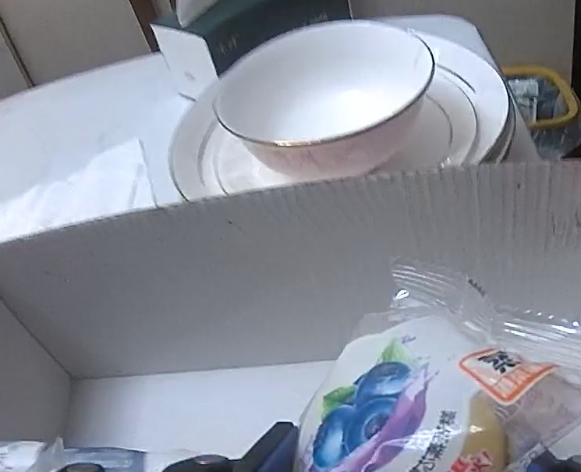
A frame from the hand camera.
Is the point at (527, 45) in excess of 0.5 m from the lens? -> yes
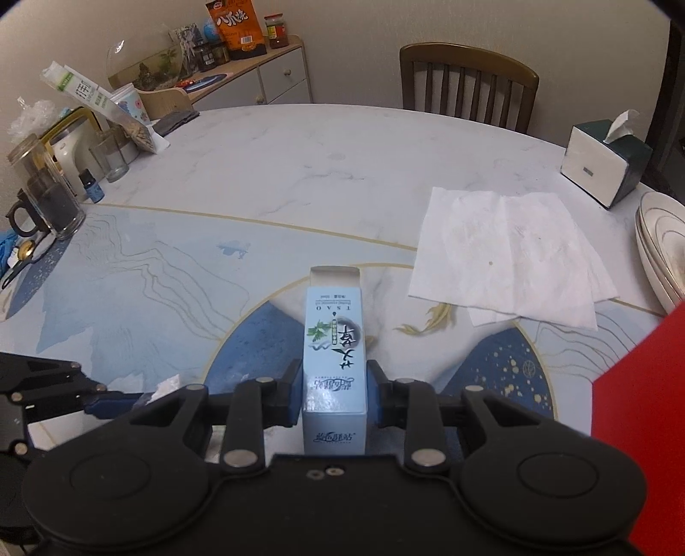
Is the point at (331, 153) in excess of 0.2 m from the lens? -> yes
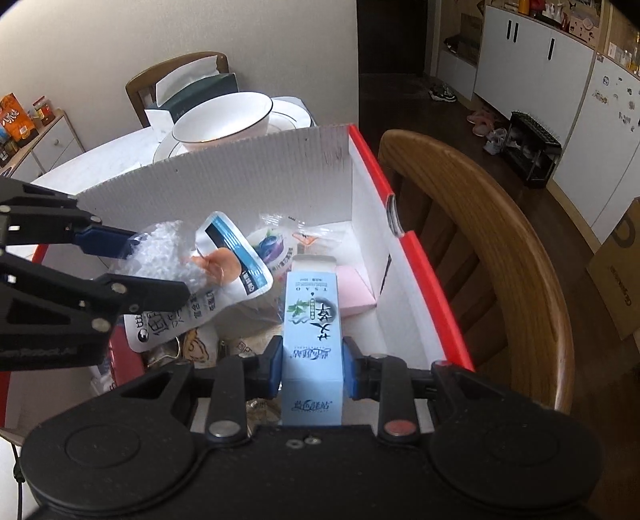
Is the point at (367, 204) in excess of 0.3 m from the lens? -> no
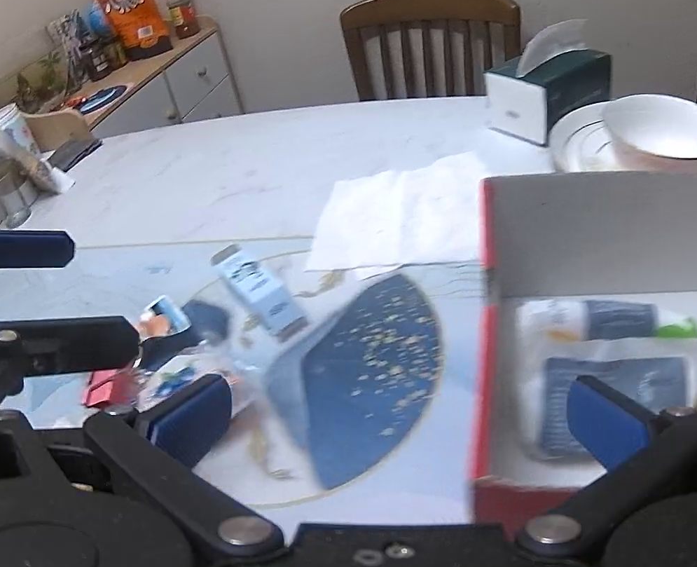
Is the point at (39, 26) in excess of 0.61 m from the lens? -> yes
